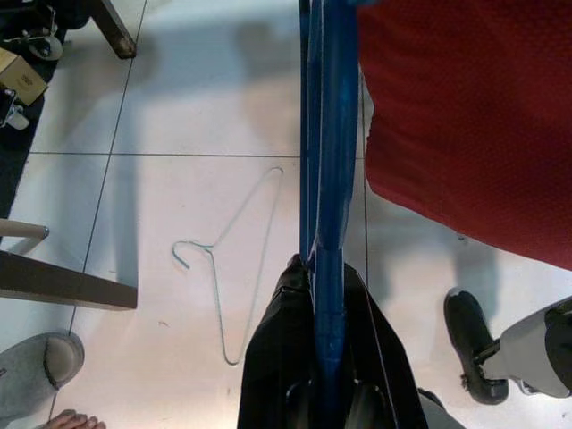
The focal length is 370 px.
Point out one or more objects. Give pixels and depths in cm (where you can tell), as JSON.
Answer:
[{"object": "blue hanger", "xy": [326, 134]}, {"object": "white tiled floor", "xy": [180, 107]}, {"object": "table leg", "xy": [63, 286], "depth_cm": 48.8}, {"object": "thin wire hanger", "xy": [228, 269]}]

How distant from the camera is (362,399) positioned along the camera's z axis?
62 mm

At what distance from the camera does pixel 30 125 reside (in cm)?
82.9

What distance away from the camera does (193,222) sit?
2.420ft

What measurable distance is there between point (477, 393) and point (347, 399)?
2.191ft

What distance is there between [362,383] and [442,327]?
67.0 cm

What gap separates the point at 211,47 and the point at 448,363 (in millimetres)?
851

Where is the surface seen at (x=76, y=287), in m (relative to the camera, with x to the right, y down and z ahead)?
(-0.304, 0.105, 0.519)

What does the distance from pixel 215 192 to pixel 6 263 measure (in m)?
0.41

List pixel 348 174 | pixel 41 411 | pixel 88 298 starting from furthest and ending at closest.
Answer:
pixel 41 411
pixel 88 298
pixel 348 174

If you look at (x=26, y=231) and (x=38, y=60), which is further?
(x=38, y=60)

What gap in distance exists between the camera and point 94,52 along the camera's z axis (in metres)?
0.89

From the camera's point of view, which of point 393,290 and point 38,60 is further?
point 38,60

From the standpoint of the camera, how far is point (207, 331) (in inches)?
26.41

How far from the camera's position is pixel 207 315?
0.68 meters

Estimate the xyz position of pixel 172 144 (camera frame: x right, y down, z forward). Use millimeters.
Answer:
(-254, -156, 802)

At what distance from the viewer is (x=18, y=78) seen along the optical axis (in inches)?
31.26

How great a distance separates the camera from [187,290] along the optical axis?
69.5cm
